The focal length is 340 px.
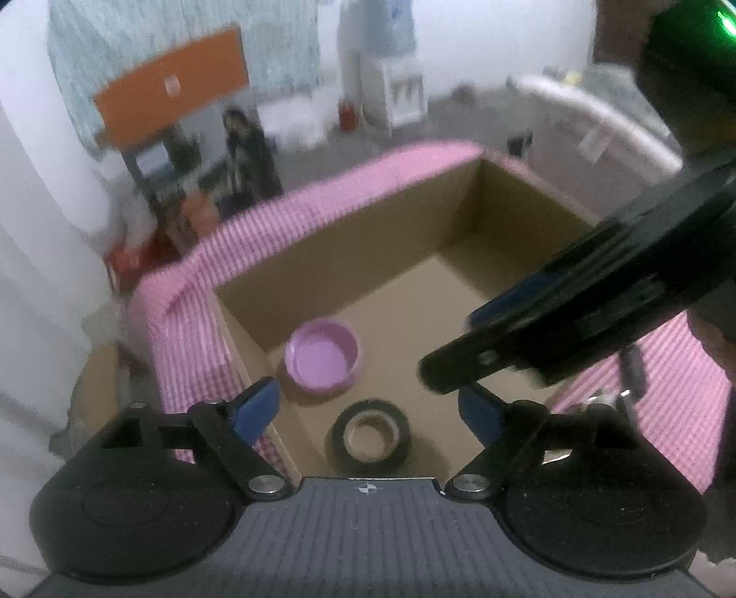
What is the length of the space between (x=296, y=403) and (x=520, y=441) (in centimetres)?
25.7

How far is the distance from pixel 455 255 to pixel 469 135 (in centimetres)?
138.7

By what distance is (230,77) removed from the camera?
0.768 meters

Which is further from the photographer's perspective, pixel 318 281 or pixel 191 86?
pixel 191 86

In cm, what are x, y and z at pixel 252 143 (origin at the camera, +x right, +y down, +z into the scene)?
(-36.8, -50.6, 96.2)

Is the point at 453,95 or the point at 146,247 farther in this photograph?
the point at 453,95

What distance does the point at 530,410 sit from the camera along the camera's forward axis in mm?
90

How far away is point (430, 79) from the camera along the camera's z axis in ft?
5.401

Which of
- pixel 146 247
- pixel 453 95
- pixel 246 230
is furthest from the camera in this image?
pixel 453 95

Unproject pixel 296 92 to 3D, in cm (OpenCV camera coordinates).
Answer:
(-36.1, -103.7, 144.1)

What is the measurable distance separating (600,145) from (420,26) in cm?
142.3

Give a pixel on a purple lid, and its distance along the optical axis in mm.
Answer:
[321, 361], 318 mm

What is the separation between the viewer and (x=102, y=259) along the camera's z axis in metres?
1.017

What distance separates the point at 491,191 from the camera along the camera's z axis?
1.154 ft

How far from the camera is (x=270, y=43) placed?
1.198 meters

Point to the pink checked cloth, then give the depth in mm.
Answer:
(258, 229), 421 mm

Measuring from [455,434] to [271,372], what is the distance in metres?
0.169

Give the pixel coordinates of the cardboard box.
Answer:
(460, 317)

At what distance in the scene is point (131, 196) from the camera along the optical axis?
129.2cm

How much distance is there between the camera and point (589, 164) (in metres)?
0.585

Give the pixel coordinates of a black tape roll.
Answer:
(370,436)
